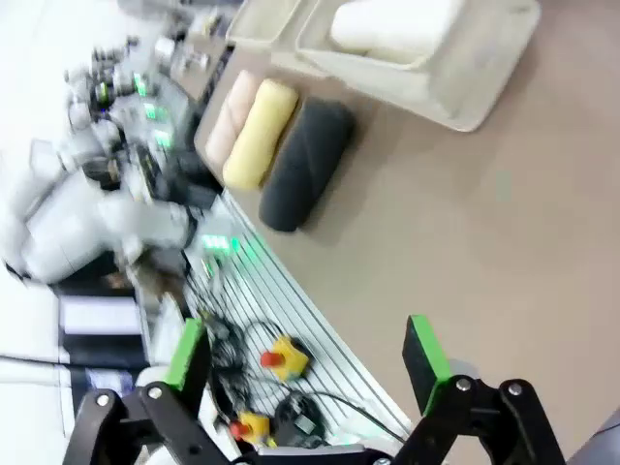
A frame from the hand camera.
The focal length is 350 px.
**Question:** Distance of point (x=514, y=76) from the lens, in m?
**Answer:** Estimated at 0.337 metres.

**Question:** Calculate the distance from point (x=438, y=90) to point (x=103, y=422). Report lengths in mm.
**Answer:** Roughly 368 millimetres in a straight line.

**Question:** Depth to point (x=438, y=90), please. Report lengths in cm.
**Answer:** 32.0 centimetres or so.

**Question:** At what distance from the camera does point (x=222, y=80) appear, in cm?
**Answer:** That's 100.4 centimetres.

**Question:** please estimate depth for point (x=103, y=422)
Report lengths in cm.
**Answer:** It's about 7.8 centimetres away.

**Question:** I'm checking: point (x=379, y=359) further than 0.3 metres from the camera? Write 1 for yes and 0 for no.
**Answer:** 1

